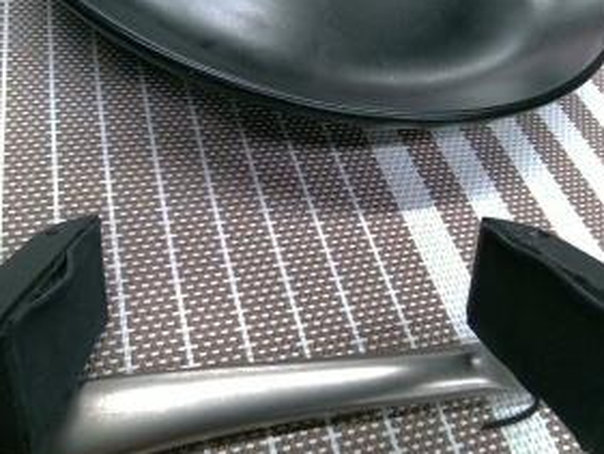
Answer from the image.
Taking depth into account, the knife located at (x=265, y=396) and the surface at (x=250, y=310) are 0.8 inches apart.
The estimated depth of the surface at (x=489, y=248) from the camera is 3.5 inches.
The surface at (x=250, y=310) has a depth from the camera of 4.2 inches.
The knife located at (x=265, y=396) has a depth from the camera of 3.6 inches.
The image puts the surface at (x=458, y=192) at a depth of 5.6 inches.
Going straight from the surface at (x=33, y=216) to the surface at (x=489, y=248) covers 3.9 inches.
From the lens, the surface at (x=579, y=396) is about 2.8 inches away.
